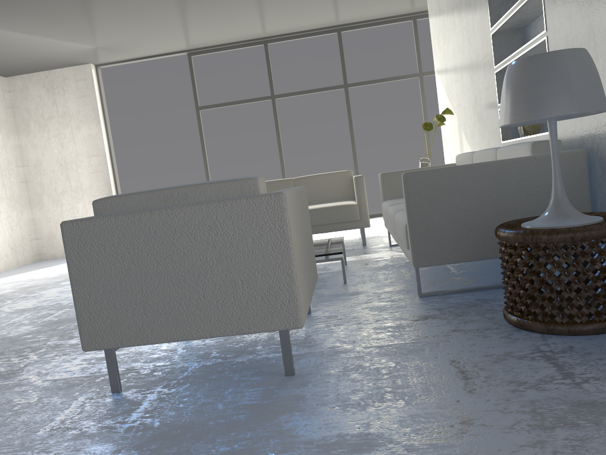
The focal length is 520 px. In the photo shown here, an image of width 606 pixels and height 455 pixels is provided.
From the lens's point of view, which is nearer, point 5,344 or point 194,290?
point 194,290

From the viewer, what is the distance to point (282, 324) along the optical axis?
65.7 inches

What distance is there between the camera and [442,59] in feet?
17.2

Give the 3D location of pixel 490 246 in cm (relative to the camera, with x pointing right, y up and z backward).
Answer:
(85, -9, -237)

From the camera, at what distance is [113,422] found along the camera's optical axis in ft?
5.00

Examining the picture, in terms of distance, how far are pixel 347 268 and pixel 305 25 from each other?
408 centimetres

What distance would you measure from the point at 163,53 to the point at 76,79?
1.20 m

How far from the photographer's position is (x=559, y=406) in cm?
126

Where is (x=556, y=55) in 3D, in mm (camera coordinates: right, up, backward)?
(823, 556, -1703)

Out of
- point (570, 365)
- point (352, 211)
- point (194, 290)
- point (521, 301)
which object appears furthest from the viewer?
point (352, 211)

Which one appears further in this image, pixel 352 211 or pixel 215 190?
pixel 352 211

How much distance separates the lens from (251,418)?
4.69 ft

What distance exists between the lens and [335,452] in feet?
3.92

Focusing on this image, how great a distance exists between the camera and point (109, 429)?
58.4 inches

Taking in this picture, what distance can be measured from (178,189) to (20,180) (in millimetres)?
6311

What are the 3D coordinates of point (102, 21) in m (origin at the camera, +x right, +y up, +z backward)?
(-2.05, 2.11, -5.37)

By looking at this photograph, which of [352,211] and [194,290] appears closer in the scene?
[194,290]

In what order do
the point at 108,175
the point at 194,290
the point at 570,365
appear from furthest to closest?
the point at 108,175
the point at 194,290
the point at 570,365

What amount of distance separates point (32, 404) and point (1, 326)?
64.9 inches

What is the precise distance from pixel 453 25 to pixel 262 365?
385 centimetres

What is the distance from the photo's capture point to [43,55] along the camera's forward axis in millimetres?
6278

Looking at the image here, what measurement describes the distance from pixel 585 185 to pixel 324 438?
67.9 inches

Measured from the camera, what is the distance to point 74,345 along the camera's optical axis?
8.06 ft
